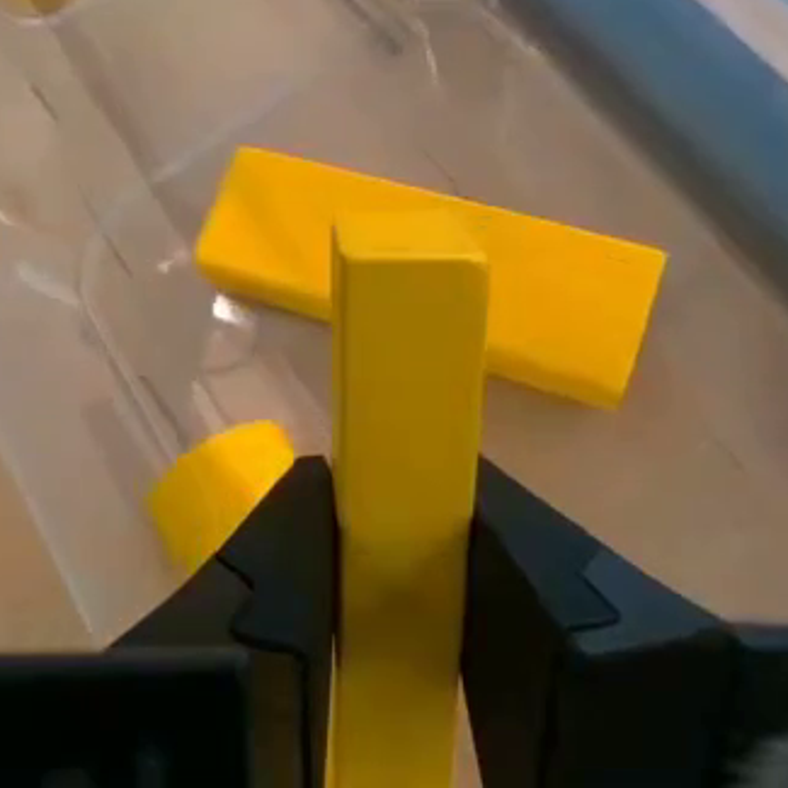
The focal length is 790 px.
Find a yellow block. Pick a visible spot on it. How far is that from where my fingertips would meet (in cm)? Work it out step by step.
Where the fingertips would meet: pixel (381, 486), depth ≈ 10.9 cm
Yellow block: pixel (408, 280), depth ≈ 7.5 cm
Forward = object depth − fingertip depth = 7.5 − 10.9 = -3.4 cm
Right of the fingertips ≈ -0.1 cm
Down from the fingertips ≈ -2.5 cm
Straight-line distance = √(forward² + right² + down²) = √((-3.4)² + (-0.1)² + (-2.5)²) = 4.2 cm
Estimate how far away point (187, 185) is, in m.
0.199
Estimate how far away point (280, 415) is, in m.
0.177
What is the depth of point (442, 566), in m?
0.082
